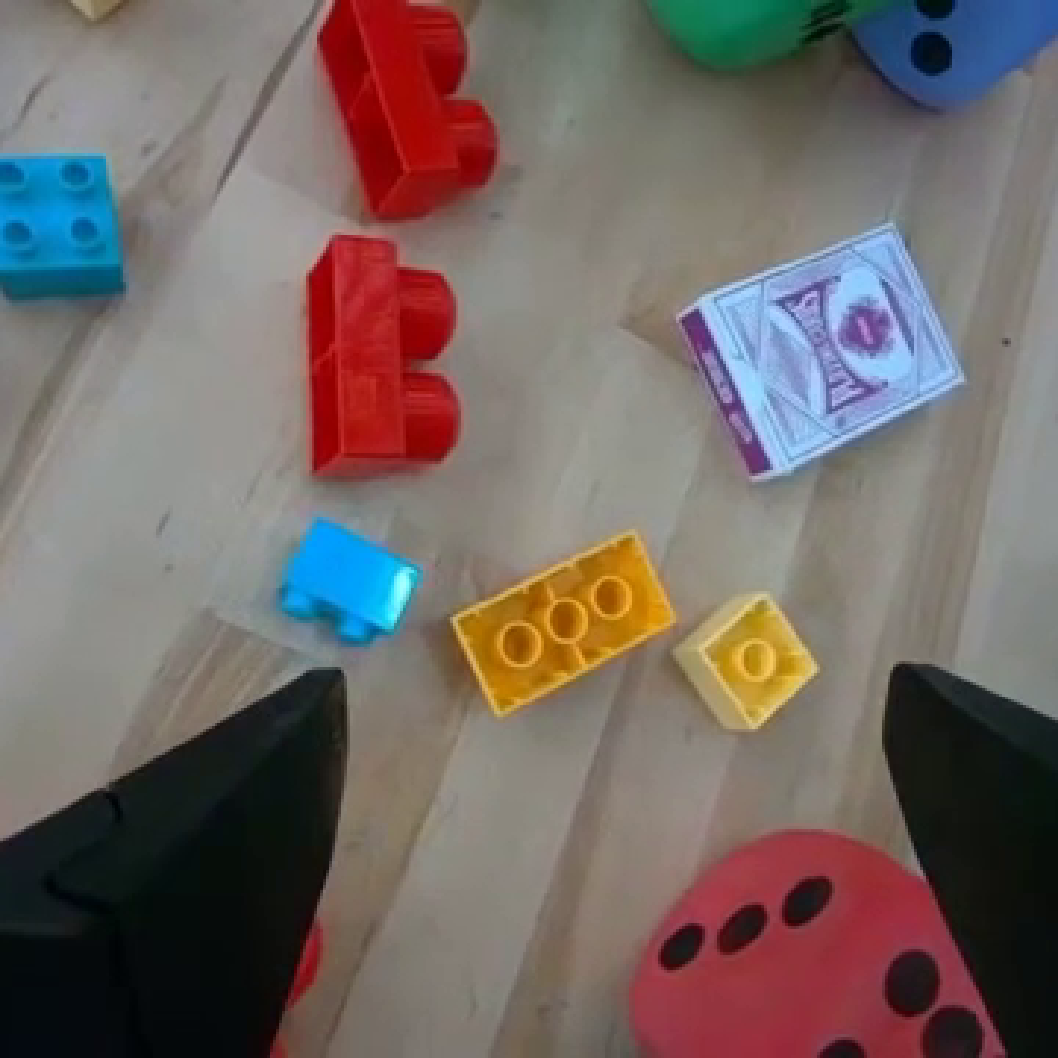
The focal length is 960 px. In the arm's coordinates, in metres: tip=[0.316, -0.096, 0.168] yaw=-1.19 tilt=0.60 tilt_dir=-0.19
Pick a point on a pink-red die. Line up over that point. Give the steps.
Pink-red die: pixel (800, 959)
Where the gripper would land: (358, 690)
Offset right in the picture ≈ 0.103 m
Offset up in the picture ≈ -0.068 m
Picture right, in the arm's axes = (cos(yaw), sin(yaw)) = (cos(-1.19), sin(-1.19)) = (0.372, -0.928)
Picture up, in the arm's axes = (-sin(yaw), cos(yaw)) = (0.928, 0.372)
Move = offset right · picture right + offset up · picture up = 0.103 · (0.372, -0.928) + (-0.068) · (0.928, 0.372) = (-0.025, -0.121) m
New position = tip + move = (0.316, -0.096) + (-0.025, -0.121) = (0.291, -0.217) m
Distance to move = √((-0.025)² + (-0.121)²) = 0.124 m
Lined up before the move (within 0.02 m)? 0.124 ≥ 0.02, so no
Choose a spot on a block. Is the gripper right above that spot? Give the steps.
Block: pixel (583, 612)
Where the gripper would land: (358, 690)
Offset right in the picture ≈ 0.062 m
Offset up in the picture ≈ 0.023 m
Picture right, in the arm's axes = (cos(yaw), sin(yaw)) = (cos(-1.19), sin(-1.19)) = (0.372, -0.928)
Picture up, in the arm's axes = (-sin(yaw), cos(yaw)) = (0.928, 0.372)
Move = offset right · picture right + offset up · picture up = 0.062 · (0.372, -0.928) + 0.023 · (0.928, 0.372) = (0.044, -0.049) m
New position = tip + move = (0.316, -0.096) + (0.044, -0.049) = (0.360, -0.145) m
Distance to move = √(0.044² + (-0.049)²) = 0.066 m
Lined up (within 0.02 m)? 0.066 ≥ 0.02, so no
